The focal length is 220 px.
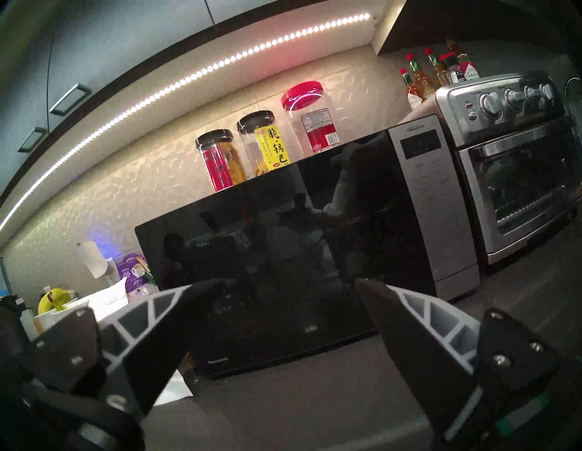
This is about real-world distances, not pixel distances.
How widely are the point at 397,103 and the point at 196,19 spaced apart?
0.617m

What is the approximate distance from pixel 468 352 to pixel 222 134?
1.869ft

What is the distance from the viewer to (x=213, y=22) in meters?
0.342

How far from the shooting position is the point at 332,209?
320 millimetres

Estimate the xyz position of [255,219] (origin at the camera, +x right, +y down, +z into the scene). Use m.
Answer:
(-0.051, -0.007, 0.325)

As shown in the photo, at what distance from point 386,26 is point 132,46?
644mm

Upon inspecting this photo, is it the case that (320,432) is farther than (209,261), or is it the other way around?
(209,261)

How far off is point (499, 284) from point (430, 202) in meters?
0.201

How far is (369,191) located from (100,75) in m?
0.574

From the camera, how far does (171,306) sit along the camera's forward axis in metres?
0.079

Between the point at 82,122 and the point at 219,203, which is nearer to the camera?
the point at 219,203

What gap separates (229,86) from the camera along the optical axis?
635 millimetres

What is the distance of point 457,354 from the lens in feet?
0.178

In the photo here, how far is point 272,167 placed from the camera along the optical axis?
0.498 m

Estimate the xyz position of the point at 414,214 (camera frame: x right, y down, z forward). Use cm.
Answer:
(18.5, -1.4, 31.7)

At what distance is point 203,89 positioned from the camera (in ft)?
1.948

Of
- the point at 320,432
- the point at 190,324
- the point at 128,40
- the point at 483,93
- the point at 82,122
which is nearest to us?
the point at 190,324

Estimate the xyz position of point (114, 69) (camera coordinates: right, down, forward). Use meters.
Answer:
(-0.356, -0.313, 0.355)

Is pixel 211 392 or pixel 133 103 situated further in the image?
pixel 133 103

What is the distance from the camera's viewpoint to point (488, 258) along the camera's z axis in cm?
33.5

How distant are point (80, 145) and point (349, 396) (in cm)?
87.1

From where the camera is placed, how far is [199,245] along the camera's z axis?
0.333 meters

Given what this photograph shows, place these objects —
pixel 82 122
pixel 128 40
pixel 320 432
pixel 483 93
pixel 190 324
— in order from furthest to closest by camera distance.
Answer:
pixel 82 122 > pixel 128 40 > pixel 483 93 > pixel 320 432 > pixel 190 324
